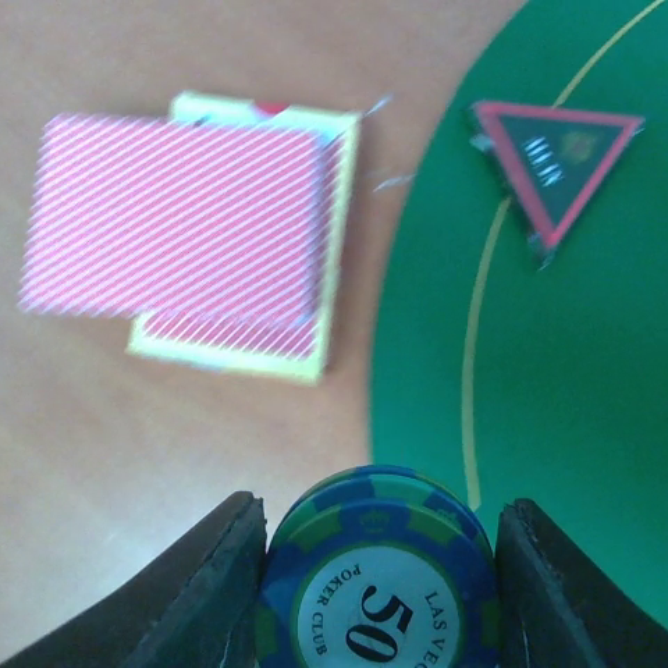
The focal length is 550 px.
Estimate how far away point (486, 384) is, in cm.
19.9
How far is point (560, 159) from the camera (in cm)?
19.9
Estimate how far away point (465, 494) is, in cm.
19.4
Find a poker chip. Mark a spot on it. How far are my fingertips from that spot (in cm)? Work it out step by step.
Where the fingertips would meet: pixel (385, 526), depth ≈ 9.5 cm
Poker chip: pixel (376, 581), depth ≈ 8.3 cm
Ahead = object depth - fingertip depth = 8.3 - 9.5 = -1.2 cm
Right of the fingertips ≈ -0.1 cm
Down from the fingertips ≈ 0.4 cm
Total distance = sqrt(ahead^2 + right^2 + down^2) = sqrt((-1.2)^2 + (-0.1)^2 + 0.4^2) = 1.3 cm
